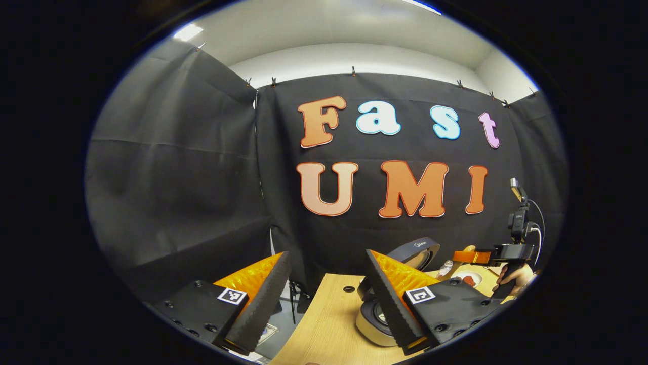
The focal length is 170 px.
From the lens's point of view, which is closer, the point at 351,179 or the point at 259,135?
the point at 351,179

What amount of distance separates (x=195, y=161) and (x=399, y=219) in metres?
0.952

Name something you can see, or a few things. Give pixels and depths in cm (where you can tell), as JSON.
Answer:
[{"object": "wooden table", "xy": [324, 324]}, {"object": "cooker", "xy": [377, 324]}, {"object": "raised lid", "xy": [416, 249], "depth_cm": 26.9}]

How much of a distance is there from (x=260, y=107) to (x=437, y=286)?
1195mm

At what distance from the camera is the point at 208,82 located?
0.494m

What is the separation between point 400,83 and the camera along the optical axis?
27.38 inches

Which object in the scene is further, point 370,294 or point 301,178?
point 301,178

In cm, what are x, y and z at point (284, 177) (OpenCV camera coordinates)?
(-22.9, -5.0, 92.1)

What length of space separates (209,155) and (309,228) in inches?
26.88

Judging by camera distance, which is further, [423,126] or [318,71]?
[318,71]

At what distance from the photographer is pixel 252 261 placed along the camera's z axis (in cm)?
70.2

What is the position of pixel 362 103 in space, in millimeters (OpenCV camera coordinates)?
(207, -499, 762)

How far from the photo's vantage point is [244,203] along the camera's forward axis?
75.9cm

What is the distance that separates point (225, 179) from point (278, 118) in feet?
1.788

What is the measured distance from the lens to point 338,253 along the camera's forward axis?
827mm

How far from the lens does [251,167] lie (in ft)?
2.817

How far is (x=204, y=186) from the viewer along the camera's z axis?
20.67 inches

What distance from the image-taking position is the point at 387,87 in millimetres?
720
